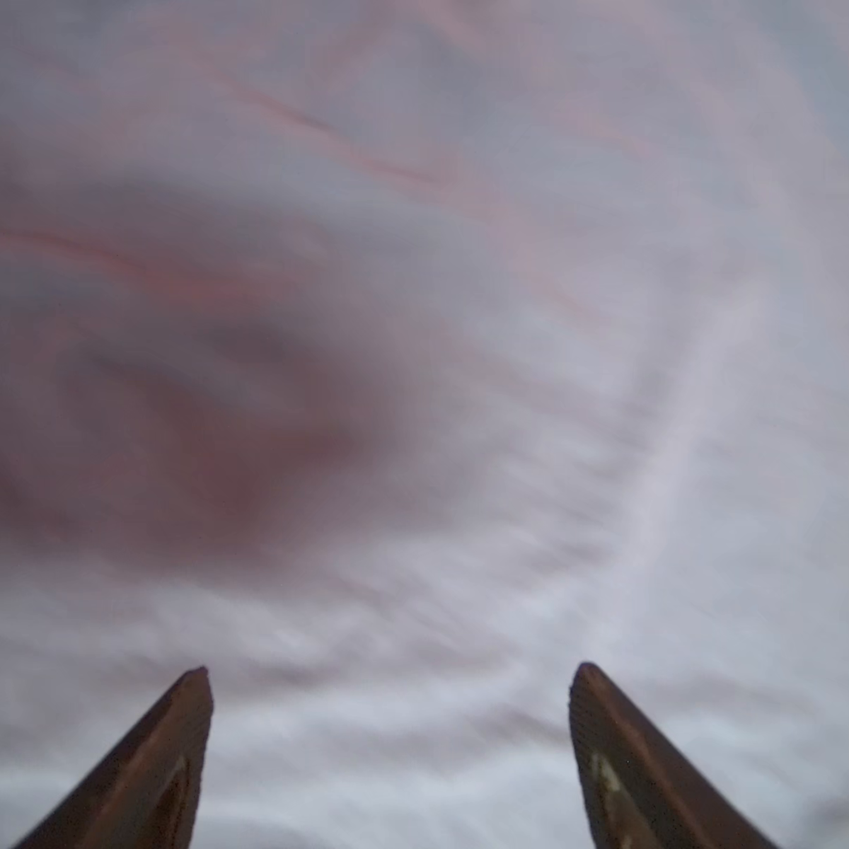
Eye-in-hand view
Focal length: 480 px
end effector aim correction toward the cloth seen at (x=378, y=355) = Left 0.2 cm, up 3.6 cm
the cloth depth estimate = 15.5 cm
